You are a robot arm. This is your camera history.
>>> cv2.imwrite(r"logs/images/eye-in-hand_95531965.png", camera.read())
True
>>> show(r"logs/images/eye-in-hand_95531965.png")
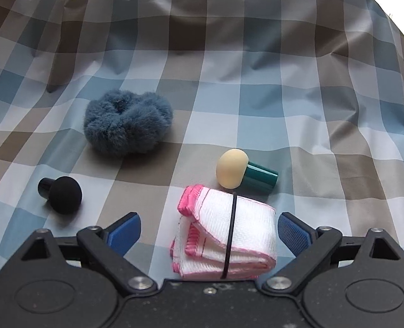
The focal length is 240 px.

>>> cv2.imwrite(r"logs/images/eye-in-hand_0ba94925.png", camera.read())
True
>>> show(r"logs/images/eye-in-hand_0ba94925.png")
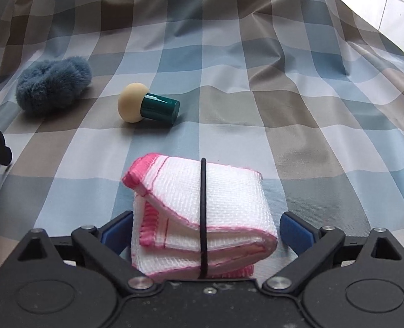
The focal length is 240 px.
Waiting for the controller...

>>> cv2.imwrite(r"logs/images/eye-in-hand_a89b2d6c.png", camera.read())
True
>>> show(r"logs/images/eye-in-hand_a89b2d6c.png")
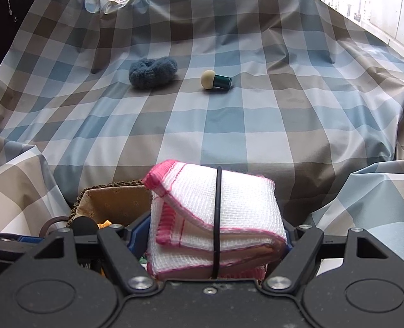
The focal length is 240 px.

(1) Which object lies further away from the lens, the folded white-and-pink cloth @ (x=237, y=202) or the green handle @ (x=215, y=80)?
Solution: The green handle
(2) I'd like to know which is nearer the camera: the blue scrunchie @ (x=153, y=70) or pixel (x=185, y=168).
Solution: Pixel (x=185, y=168)
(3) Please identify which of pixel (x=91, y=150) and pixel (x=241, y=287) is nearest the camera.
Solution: Pixel (x=241, y=287)
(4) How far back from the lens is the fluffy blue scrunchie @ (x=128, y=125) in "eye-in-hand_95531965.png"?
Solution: Approx. 23.8 cm
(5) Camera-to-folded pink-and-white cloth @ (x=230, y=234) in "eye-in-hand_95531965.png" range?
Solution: Approx. 15.2 cm
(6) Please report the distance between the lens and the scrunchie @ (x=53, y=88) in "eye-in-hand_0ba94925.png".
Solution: Approx. 21.9 cm
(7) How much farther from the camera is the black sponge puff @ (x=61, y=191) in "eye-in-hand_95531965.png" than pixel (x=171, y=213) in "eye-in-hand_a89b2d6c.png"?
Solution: 8.4 cm
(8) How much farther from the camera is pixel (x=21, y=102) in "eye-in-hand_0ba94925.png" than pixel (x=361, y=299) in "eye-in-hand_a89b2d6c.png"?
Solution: 17.5 cm
